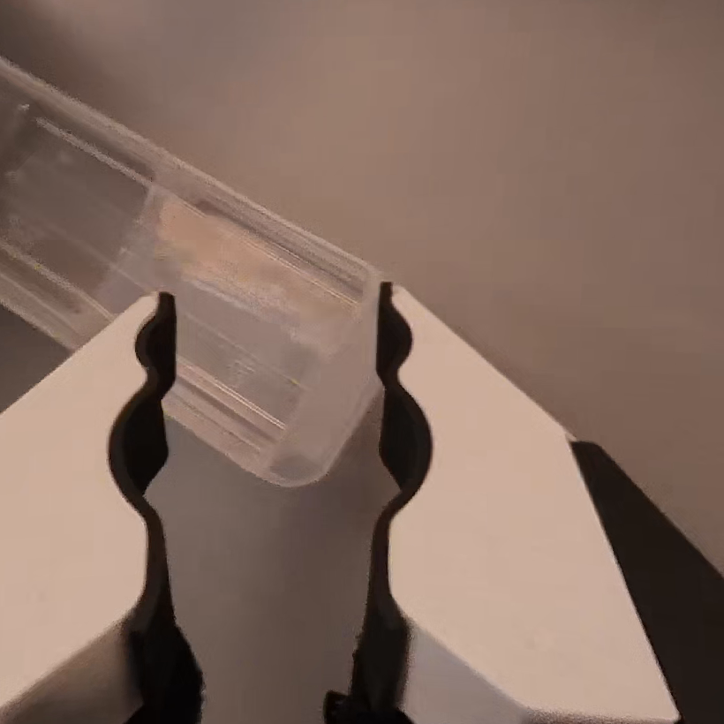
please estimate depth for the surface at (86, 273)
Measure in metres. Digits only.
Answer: 0.21
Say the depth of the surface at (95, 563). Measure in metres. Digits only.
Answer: 0.07
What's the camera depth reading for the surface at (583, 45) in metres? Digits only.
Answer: 0.20
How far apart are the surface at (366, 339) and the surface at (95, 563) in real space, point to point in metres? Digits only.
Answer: 0.13
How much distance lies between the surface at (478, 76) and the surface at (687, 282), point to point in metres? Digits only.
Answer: 0.08
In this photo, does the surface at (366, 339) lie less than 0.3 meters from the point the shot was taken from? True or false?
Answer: true
